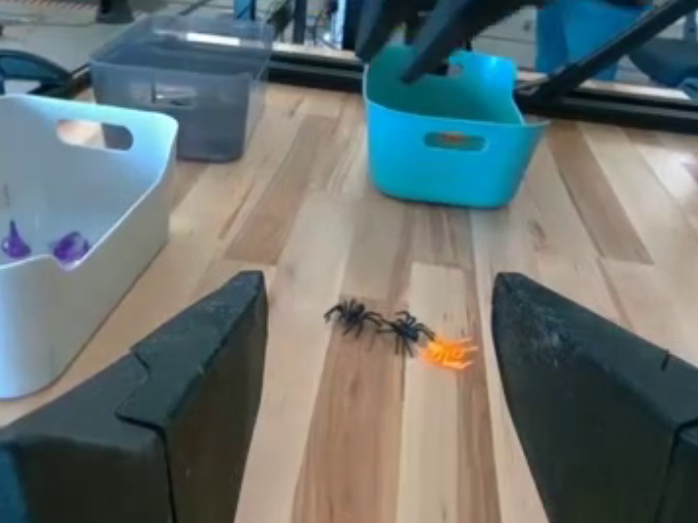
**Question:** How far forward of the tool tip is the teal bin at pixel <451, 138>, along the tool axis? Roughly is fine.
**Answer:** About 38 centimeters, forward only.

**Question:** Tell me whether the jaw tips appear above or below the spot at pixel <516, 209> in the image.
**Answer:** The jaw tips appear below the spot at pixel <516, 209> in the image.

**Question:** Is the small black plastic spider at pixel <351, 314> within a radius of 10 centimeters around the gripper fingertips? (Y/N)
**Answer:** N

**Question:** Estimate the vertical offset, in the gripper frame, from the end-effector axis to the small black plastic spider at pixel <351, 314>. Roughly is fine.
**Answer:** It's 14 centimeters down.

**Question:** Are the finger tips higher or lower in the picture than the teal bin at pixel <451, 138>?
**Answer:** The finger tips are lower in the picture.

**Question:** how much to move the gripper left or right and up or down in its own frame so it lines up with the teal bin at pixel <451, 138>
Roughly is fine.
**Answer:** It's 8 centimeters to the right and 7 centimeters down.

